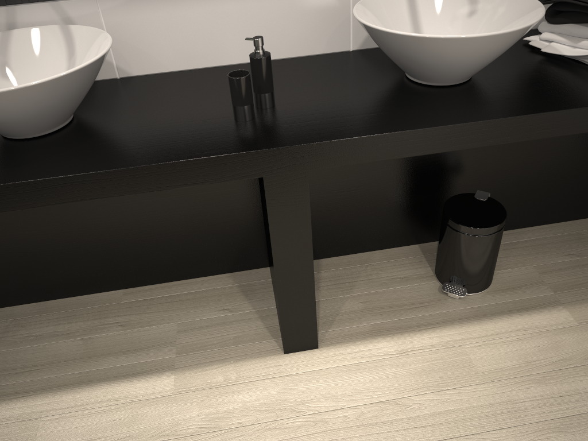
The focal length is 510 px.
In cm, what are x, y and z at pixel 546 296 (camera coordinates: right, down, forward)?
(98, 36, 198)

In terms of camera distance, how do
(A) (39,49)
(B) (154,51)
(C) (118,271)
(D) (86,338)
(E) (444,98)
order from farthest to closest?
(C) (118,271), (D) (86,338), (B) (154,51), (A) (39,49), (E) (444,98)

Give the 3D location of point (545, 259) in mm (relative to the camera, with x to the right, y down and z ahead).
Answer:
(1059, 236, 2141)

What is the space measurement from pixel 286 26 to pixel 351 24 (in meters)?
0.24

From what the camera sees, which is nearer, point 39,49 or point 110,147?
point 110,147

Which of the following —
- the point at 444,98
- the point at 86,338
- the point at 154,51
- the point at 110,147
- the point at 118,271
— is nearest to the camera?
the point at 110,147

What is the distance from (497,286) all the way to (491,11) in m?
1.04

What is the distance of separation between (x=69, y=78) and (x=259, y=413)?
116 centimetres

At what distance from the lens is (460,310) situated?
1.95 meters

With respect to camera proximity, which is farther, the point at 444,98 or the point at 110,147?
the point at 444,98

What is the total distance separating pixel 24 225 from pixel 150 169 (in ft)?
2.90

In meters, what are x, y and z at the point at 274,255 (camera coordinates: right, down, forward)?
(-0.06, 0.16, 1.56)

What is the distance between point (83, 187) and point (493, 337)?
1464 millimetres

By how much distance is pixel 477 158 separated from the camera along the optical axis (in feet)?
6.73

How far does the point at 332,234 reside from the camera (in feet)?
7.10

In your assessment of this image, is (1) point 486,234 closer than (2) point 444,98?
No

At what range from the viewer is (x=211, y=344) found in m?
1.89

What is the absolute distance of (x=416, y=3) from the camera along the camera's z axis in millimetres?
1760

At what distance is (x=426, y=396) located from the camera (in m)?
1.66

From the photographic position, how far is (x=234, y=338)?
6.26 feet

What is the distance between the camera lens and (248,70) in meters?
1.81

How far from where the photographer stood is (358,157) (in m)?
1.40

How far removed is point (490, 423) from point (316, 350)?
2.00 ft
